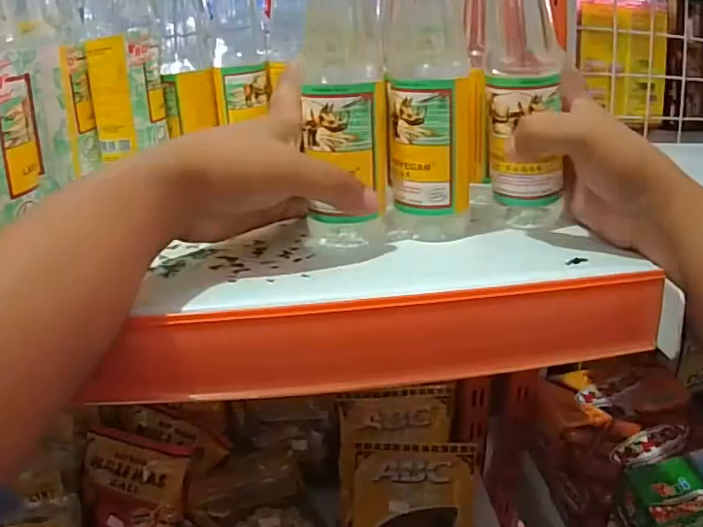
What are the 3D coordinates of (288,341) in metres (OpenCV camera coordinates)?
(-0.028, 0.035, 0.265)

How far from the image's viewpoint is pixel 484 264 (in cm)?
29.6

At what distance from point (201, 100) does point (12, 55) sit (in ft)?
0.72

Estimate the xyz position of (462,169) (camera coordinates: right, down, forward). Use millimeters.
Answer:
(61, -52, 321)

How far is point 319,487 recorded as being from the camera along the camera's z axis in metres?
0.64

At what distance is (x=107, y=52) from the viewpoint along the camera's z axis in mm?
412

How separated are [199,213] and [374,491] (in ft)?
1.36

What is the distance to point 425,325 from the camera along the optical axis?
0.27m

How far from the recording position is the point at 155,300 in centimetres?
27.6

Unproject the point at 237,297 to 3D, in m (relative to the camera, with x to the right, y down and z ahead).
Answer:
(-0.054, 0.016, 0.277)

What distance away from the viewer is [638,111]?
58.7cm

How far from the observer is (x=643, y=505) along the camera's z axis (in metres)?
0.45

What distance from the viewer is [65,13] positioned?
41.3cm

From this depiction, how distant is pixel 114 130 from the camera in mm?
435

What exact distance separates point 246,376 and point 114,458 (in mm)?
413
